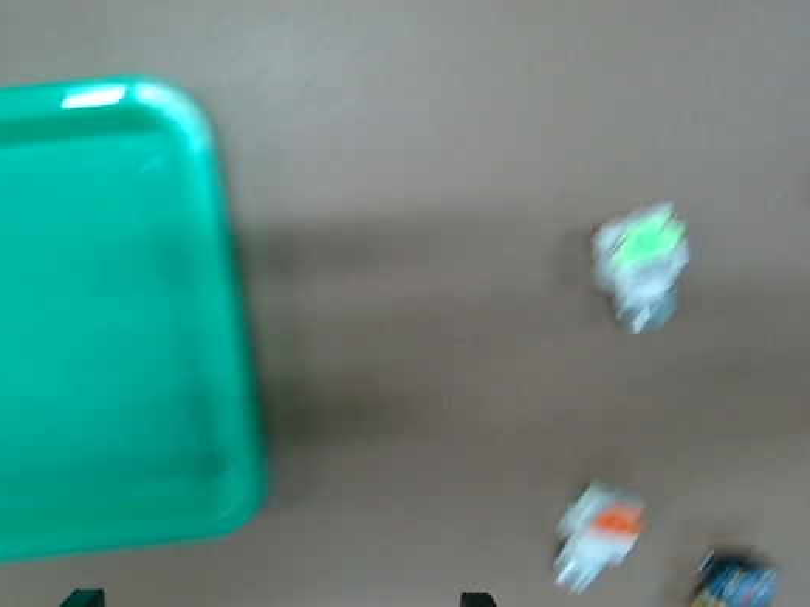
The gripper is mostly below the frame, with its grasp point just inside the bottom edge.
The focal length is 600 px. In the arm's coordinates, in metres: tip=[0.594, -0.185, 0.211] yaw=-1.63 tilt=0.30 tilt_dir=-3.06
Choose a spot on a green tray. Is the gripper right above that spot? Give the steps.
Green tray: at (36, 375)
Going straight down, the gripper lands at: (288, 347)
Gap right in the image ≈ -0.154 m
Gap up in the image ≈ -0.012 m
Image right, in the arm's axes = (cos(yaw), sin(yaw)) = (cos(-1.63), sin(-1.63)) = (-0.059, -0.998)
Image up, in the arm's axes = (-sin(yaw), cos(yaw)) = (0.998, -0.059)
Move = gap right × image right + gap up × image up = -0.154 × (-0.059, -0.998) + (-0.012) × (0.998, -0.059) = (-0.003, 0.154) m
Target = tip + move = (0.594, -0.185) + (-0.003, 0.154) = (0.591, -0.031) m
Distance to move = √((-0.003)² + 0.154²) = 0.154 m
Lined up (within 0.02 m)? 0.154 ≥ 0.02, so no
